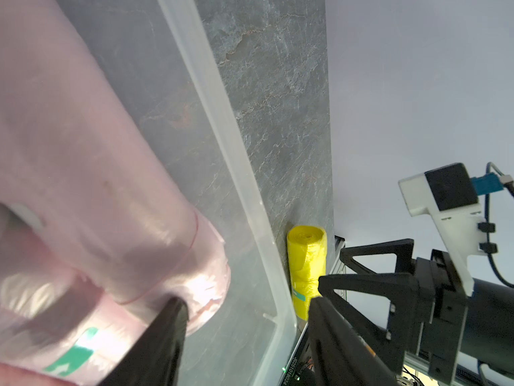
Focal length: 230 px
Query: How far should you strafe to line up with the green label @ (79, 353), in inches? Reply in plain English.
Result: Close to 2.6 inches to the left.
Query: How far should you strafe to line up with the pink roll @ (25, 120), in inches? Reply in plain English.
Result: Close to 2.4 inches to the left.
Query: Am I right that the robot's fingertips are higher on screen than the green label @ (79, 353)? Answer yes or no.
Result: Yes.
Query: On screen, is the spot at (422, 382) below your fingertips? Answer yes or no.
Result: Yes.
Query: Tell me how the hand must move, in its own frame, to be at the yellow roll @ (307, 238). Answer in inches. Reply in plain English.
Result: Move the gripper 3.3 inches to the right, 4.3 inches down and 6.8 inches forward.
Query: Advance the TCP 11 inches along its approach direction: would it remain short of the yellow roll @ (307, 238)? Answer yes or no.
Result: No.
